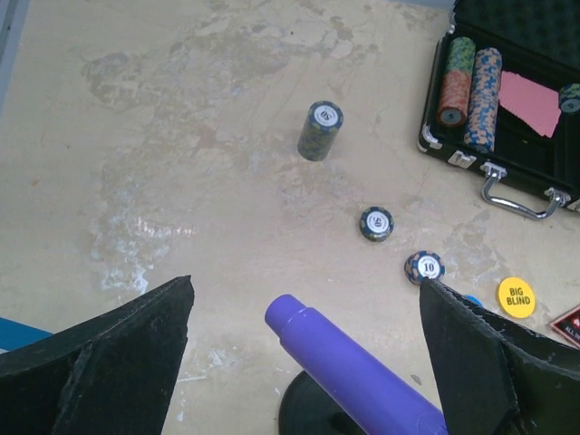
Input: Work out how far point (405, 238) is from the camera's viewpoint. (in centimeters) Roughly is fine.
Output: 46 centimeters
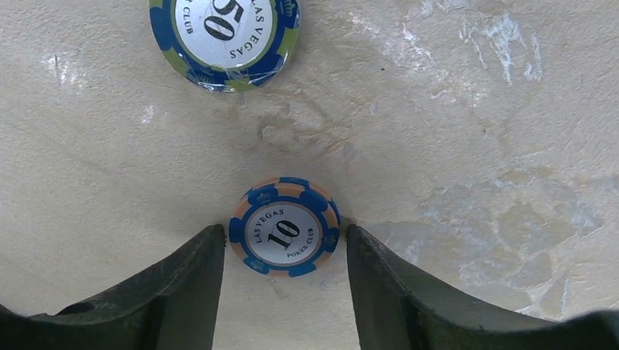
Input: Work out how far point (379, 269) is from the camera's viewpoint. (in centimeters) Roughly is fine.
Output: 10 centimeters
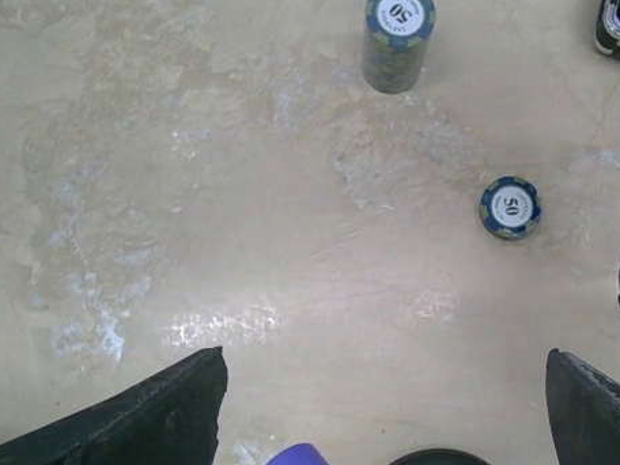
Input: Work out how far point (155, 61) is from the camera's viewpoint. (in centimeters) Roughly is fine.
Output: 41 centimeters
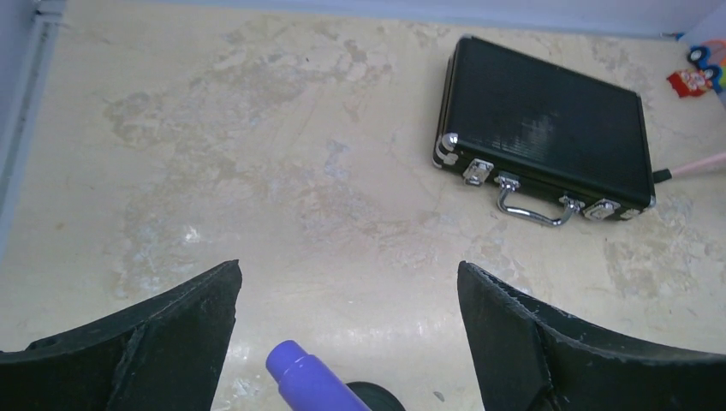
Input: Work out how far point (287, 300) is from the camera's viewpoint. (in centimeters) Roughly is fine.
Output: 40 centimeters
